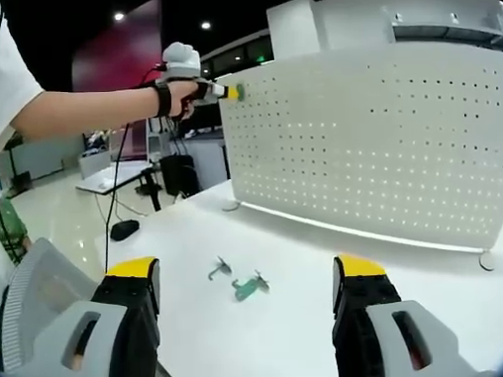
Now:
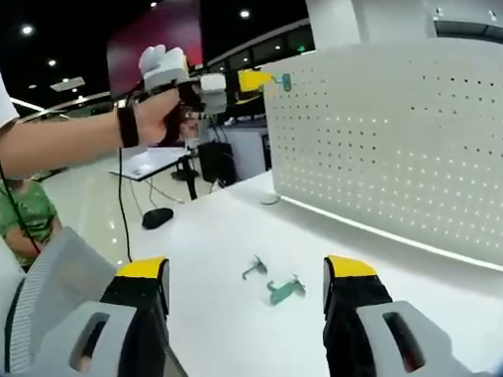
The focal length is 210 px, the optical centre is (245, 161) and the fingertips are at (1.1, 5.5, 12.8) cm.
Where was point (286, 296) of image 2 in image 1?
[251, 292]
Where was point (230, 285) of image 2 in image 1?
[198, 285]
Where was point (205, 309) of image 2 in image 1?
[176, 309]
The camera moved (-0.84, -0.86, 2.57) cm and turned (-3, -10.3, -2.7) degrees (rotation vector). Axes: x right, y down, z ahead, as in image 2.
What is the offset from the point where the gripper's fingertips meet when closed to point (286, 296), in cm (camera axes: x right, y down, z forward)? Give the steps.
Same point in image 1: (251, 292)
Lens distortion: too large to triangulate
Depth by eye ≈ 26.5 cm
Right of the camera ≈ 6.1 cm
Down from the camera ≈ 20.4 cm
From the fingertips = (right, down, depth) − fingertips = (6.1, 20.4, 26.5) − (1.1, 5.5, 12.8) = (5.0, 14.9, 13.7) cm
Between the fingers? no
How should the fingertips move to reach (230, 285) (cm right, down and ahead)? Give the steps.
Same point in image 1: (198, 285)
Lens distortion: too large to triangulate
Depth by eye ≈ 30.7 cm
Right of the camera ≈ -2.6 cm
Down from the camera ≈ 20.8 cm
From the fingertips = (right, down, depth) − fingertips = (-2.6, 20.8, 30.7) − (1.1, 5.5, 12.8) = (-3.7, 15.3, 17.9) cm
Between the fingers? no
